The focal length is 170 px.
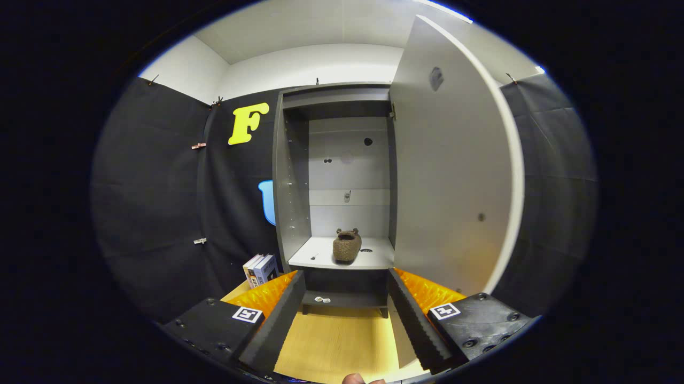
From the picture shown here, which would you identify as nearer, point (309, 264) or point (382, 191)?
point (309, 264)

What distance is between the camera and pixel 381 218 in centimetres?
79.2

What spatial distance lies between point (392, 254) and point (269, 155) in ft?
2.841

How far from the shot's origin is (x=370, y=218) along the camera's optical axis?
0.792 meters

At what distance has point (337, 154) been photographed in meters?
0.784

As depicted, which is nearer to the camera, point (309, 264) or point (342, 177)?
point (309, 264)

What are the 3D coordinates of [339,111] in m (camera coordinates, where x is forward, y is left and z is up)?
(0.636, 0.031, 0.392)

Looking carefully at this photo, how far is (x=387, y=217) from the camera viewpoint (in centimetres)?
79.2

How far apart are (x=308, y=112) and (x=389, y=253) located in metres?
0.719

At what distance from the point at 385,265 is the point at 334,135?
0.671 m

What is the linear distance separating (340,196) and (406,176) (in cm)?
41.1

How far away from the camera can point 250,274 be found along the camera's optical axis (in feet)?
1.952

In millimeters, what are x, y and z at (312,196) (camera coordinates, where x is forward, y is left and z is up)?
(797, 162, -16)

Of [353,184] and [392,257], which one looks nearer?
[392,257]

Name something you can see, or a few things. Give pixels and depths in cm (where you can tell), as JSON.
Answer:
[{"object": "grey shoe cabinet", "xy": [290, 175]}, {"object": "shelf", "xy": [321, 256], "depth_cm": 57.3}, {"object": "wooden floor", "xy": [334, 341]}]

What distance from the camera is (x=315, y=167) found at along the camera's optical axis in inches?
31.26

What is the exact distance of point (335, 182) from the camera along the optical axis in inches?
31.24

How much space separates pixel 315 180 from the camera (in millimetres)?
797
